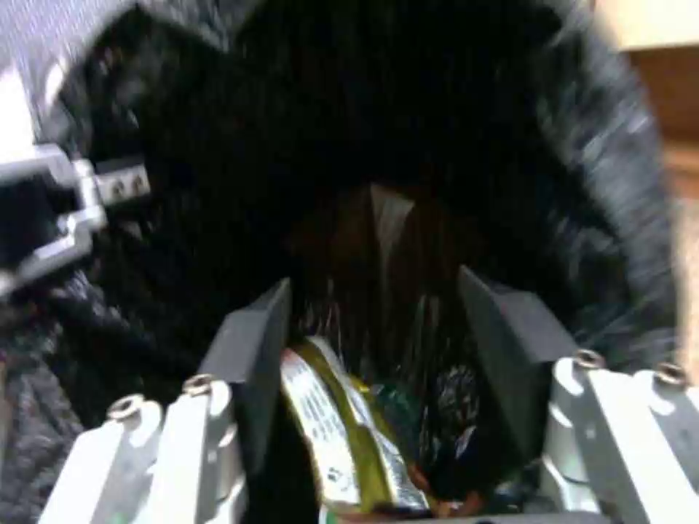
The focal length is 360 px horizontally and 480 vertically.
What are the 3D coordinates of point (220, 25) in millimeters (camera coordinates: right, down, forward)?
(-76, -103, 210)

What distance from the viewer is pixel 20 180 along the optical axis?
0.538ft

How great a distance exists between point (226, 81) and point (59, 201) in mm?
102

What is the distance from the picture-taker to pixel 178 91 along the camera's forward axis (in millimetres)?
218

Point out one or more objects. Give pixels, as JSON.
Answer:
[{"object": "yellow-and-silver snack wrapper", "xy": [349, 436]}]

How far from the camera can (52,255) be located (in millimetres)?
176

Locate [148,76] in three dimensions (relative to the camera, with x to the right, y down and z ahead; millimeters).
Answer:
(-118, -80, 209)

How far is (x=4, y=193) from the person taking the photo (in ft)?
0.521

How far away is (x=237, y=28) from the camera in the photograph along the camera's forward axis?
0.213 metres

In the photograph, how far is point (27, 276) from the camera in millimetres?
167

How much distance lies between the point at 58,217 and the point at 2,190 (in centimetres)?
2.5

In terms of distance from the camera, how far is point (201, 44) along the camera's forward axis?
209 mm

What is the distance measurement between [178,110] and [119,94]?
0.104 ft

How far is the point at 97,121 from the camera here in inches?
7.99
